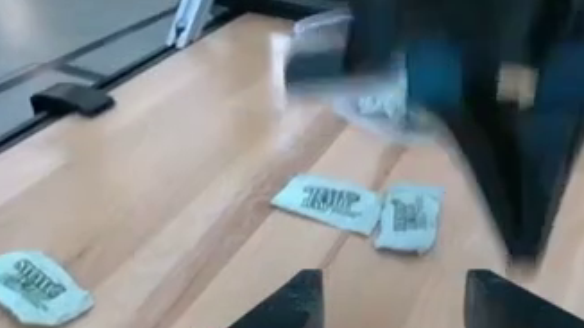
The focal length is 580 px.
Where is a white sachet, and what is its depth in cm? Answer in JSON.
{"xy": [29, 282], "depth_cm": 27.0}
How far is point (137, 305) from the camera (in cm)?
26.8
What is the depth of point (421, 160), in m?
0.380
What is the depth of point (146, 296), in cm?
27.3
